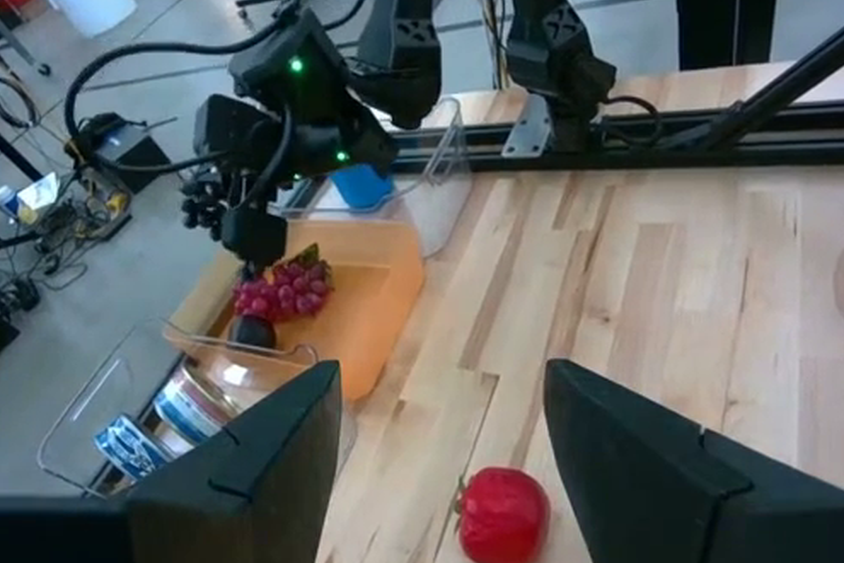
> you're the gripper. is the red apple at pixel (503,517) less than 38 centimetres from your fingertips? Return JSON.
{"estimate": true}
